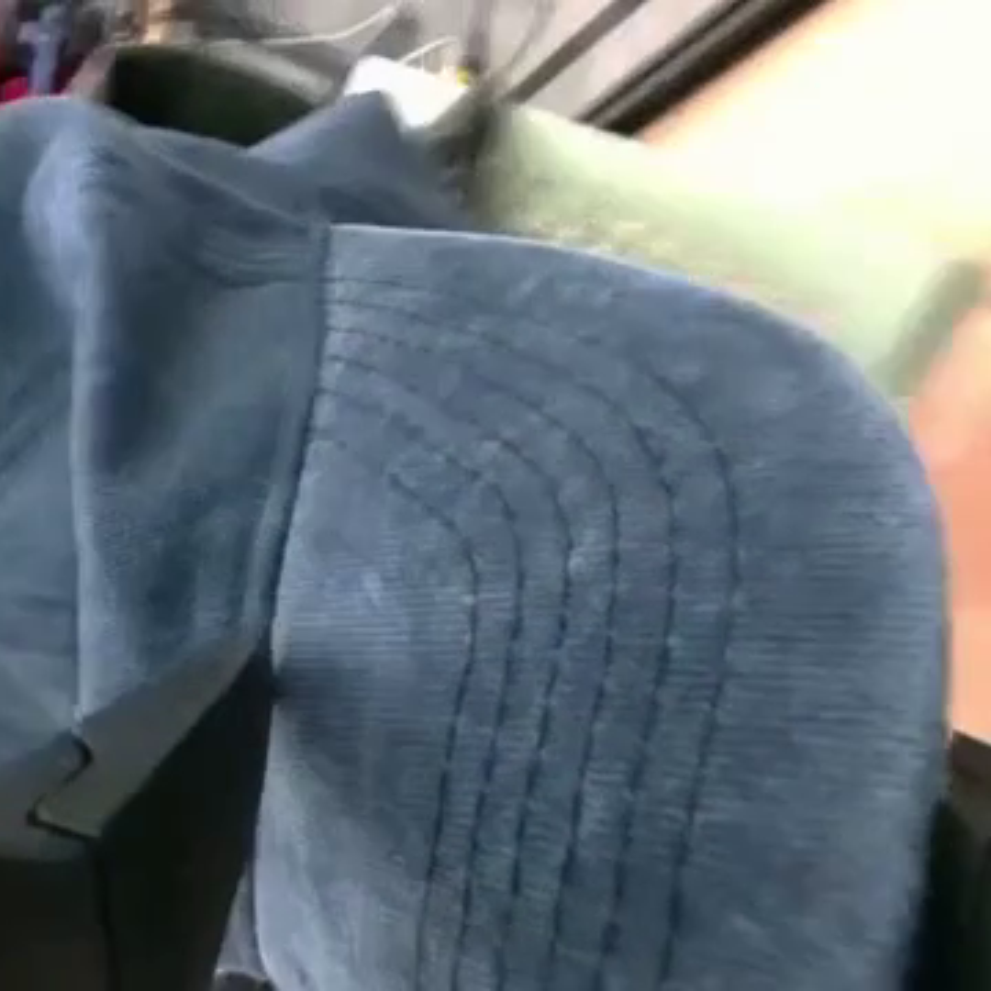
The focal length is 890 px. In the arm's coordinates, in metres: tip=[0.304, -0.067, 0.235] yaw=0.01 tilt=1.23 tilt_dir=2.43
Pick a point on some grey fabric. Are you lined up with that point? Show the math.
Grey fabric: at (284, 417)
Where the gripper would land if it went straight down: (470, 652)
Offset right in the picture ≈ -0.001 m
Offset up in the picture ≈ 0.027 m
Picture right, in the arm's axes = (cos(yaw), sin(yaw)) = (cos(0.01), sin(0.01)) = (1.000, 0.010)
Picture up, in the arm's axes = (-sin(yaw), cos(yaw)) = (-0.010, 1.000)
Move = offset right · picture right + offset up · picture up = -0.001 · (1.000, 0.010) + 0.027 · (-0.010, 1.000) = (-0.001, 0.027) m
Goal = tip + move = (0.304, -0.067) + (-0.001, 0.027) = (0.303, -0.040) m
Distance to move = √((-0.001)² + 0.027²) = 0.027 m
Lined up (within 0.02 m)? 0.027 ≥ 0.02, so no
